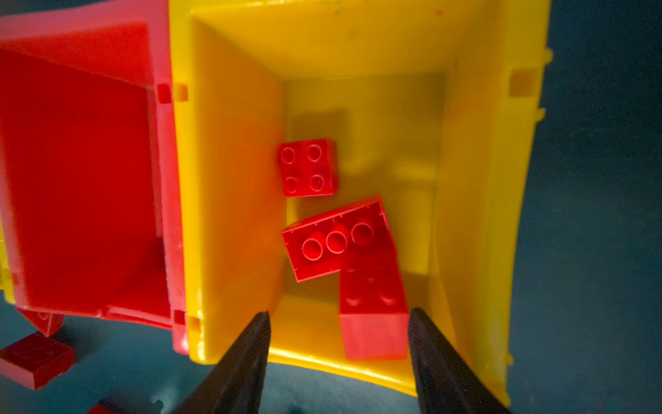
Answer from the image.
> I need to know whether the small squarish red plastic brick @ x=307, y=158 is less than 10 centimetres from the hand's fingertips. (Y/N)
Y
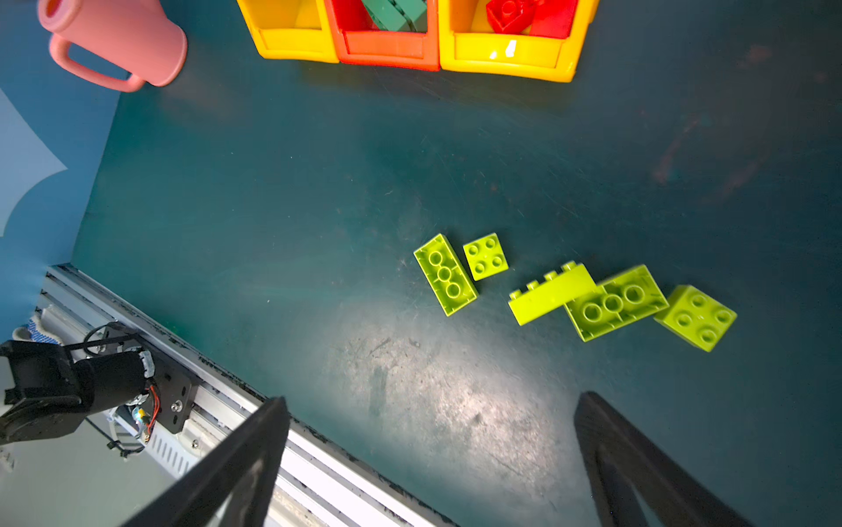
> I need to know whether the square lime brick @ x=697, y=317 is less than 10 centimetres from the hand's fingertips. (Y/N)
N
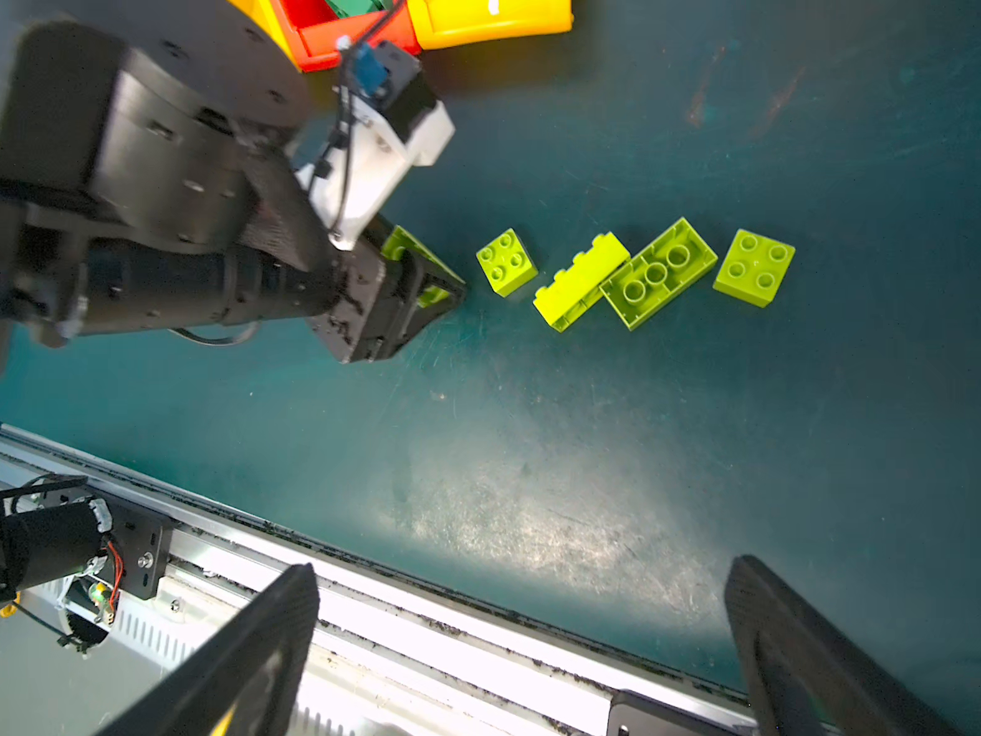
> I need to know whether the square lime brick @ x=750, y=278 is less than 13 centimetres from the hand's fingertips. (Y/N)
N
